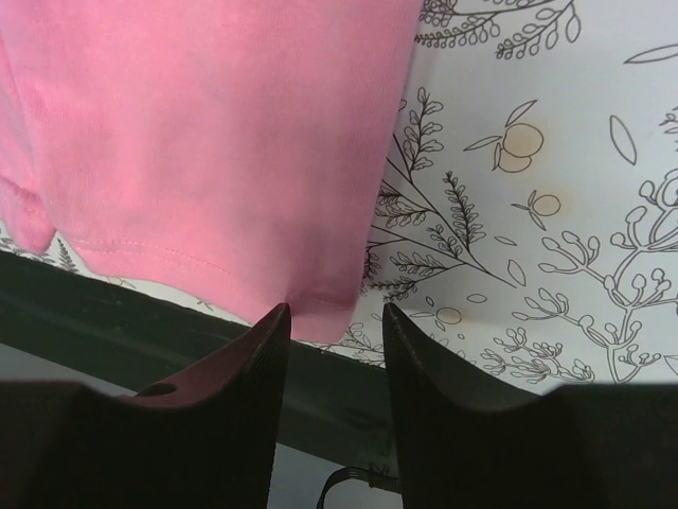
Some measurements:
how far past the spot at pixel x=200, y=22 is the spot at pixel x=94, y=245, depth-wise

Approx. 2.2 inches

Measure the straight-line distance from the spot at pixel x=486, y=252 to the spot at pixel x=156, y=55.

Approx. 4.3 inches

Report the depth value at the spot at pixel x=533, y=340.

Approx. 5.8 inches

What is the distance between the camera and the spot at pixel x=165, y=383?

Approx. 3.1 inches

quick q: the spot at pixel x=156, y=55 under 3 inches from the cam?

No

What depth would a depth sensor at the camera report for the spot at pixel x=486, y=252?

Approx. 5.0 inches

From the camera, how far is the spot at pixel x=70, y=196?

Approx. 5.7 inches

